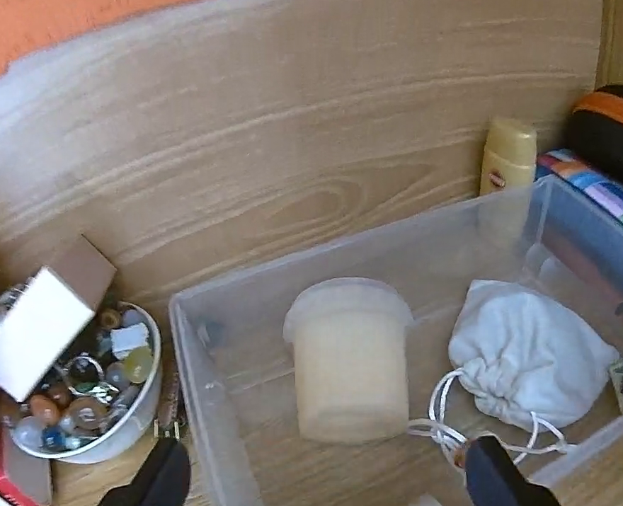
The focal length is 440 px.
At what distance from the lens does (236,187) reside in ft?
0.868

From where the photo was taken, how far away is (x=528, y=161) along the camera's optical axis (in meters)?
0.275

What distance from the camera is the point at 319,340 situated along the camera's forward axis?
0.200 meters

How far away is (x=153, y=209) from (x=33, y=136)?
86mm

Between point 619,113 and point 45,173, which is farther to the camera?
point 619,113

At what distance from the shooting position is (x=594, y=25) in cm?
28.6

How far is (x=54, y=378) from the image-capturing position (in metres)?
0.193

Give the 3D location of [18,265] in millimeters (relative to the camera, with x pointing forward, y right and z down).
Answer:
(223, -179, 0)

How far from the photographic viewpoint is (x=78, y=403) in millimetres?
187

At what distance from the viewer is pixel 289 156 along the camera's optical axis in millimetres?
268

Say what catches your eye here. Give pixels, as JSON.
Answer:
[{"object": "clear bin", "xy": [216, 409]}]

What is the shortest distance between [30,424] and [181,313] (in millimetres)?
102

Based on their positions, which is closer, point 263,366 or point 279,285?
point 279,285

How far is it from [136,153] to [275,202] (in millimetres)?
95

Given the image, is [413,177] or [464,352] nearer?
[464,352]

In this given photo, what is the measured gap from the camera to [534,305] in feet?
0.697

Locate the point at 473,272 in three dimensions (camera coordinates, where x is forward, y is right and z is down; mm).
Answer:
(283, 110, 11)

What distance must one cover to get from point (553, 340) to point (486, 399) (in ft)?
0.158
